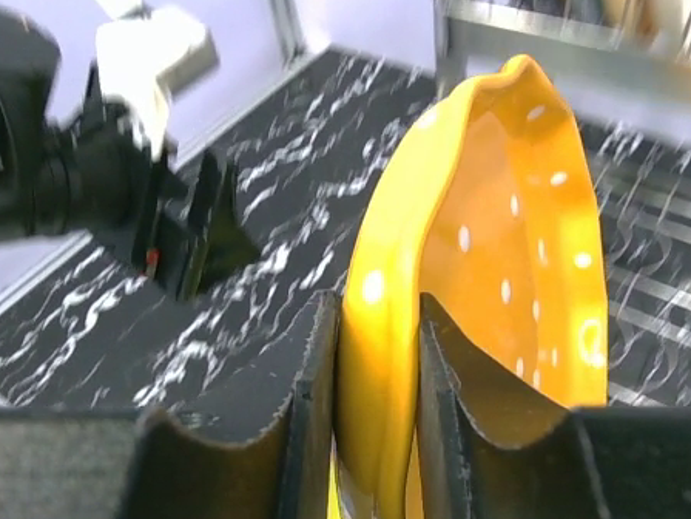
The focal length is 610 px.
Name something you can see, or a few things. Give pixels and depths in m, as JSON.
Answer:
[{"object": "orange speckled plate", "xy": [498, 237], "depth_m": 0.219}]

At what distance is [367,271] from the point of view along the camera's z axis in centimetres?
12.6

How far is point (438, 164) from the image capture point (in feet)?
0.451

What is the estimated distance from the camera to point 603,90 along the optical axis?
0.307 meters

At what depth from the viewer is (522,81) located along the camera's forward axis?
0.653ft

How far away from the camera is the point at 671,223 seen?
0.666 m

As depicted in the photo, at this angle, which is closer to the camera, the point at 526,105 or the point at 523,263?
the point at 526,105

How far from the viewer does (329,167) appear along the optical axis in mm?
813

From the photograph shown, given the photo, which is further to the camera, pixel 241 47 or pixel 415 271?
pixel 241 47

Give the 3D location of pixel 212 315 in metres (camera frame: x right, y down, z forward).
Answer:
(-0.146, 0.061, 0.679)

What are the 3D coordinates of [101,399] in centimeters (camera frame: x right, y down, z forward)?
(-24.6, 14.0, 63.1)

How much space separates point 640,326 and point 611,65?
14.80 inches

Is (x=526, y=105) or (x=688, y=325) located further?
(x=688, y=325)

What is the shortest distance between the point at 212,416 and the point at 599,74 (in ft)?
0.964

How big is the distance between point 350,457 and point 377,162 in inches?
27.85

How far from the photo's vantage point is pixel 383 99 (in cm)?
89.5

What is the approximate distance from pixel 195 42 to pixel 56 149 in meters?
0.091

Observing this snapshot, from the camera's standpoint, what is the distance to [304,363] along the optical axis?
9.7 cm
